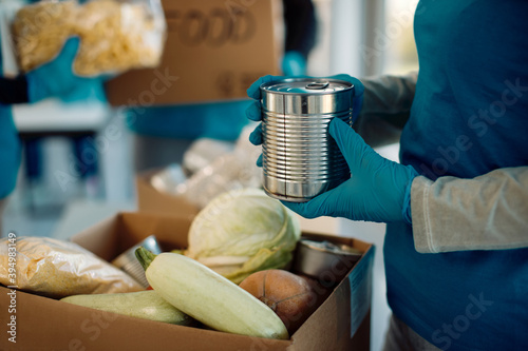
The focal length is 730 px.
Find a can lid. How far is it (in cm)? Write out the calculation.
Pixel: (306, 85)
Opposite edges: (261, 86), (353, 85)
Size in pixels = √((353 − 261)² + (86 − 85)²) = 92 px
Real size ≈ 10.0 cm
Distance from the camera = focal length × real size ÷ size in pixels = 730 × 10.0 ÷ 92 = 79.3 cm
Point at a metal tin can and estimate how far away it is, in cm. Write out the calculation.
Pixel: (303, 136)
Opposite edges: (295, 201), (309, 78)
Size in pixels = √((309 − 295)² + (201 − 78)²) = 124 px
Real size ≈ 13.0 cm
Distance from the camera = focal length × real size ÷ size in pixels = 730 × 13.0 ÷ 124 = 76.5 cm
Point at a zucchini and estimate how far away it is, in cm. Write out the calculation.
Pixel: (209, 296)
Opposite edges: (136, 256), (288, 337)
Size in pixels = √((288 − 136)² + (337 − 256)²) = 172 px
Real size ≈ 18.3 cm
Distance from the camera = focal length × real size ÷ size in pixels = 730 × 18.3 ÷ 172 = 77.7 cm
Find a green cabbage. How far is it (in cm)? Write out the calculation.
Pixel: (243, 234)
Opposite edges: (188, 240), (299, 228)
Size in pixels = √((299 − 188)² + (240 − 228)²) = 112 px
Real size ≈ 14.5 cm
Distance from the camera = focal length × real size ÷ size in pixels = 730 × 14.5 ÷ 112 = 94.5 cm
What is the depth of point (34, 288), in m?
0.837
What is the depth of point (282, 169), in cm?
77.1
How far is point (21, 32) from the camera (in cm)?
127.4
